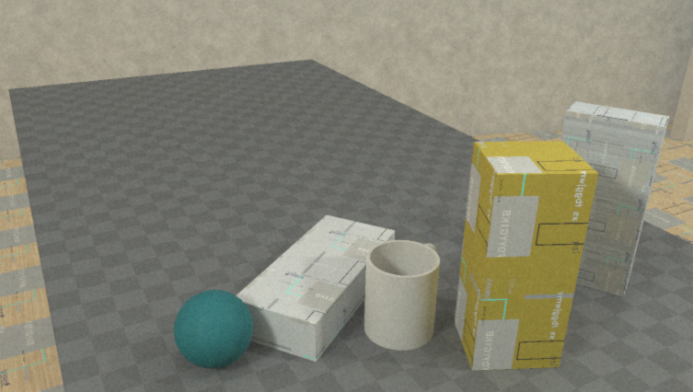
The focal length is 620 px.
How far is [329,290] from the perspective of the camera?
0.58 m

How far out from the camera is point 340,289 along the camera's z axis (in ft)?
1.90

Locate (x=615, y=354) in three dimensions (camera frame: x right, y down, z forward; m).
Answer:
(0.246, 0.145, 0.563)

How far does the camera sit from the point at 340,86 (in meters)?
1.39

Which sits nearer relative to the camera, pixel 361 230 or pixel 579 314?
pixel 579 314

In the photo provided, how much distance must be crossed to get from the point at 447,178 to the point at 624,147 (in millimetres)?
357

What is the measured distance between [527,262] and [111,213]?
54.6 cm

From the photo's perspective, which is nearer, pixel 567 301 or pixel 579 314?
pixel 567 301

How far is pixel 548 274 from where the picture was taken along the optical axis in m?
0.50

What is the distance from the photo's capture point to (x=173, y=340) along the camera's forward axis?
576mm

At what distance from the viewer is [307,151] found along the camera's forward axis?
102.0 cm

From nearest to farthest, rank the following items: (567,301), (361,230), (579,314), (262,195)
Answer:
(567,301), (579,314), (361,230), (262,195)

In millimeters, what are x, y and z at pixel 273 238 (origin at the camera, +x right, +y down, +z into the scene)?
(-88, 52, 752)

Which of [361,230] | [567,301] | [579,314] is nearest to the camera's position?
[567,301]

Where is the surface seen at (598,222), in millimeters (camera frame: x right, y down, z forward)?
(258, 27, 630)

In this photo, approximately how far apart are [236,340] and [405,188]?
43.7 cm

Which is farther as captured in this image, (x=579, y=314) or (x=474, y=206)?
(x=579, y=314)

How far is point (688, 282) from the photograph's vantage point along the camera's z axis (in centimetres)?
67.4

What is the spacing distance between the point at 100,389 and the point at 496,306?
0.34 metres

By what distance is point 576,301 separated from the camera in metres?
0.64

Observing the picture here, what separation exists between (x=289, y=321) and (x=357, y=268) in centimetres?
10.0

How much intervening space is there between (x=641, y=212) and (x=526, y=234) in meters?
0.19

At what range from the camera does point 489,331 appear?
52.3 centimetres
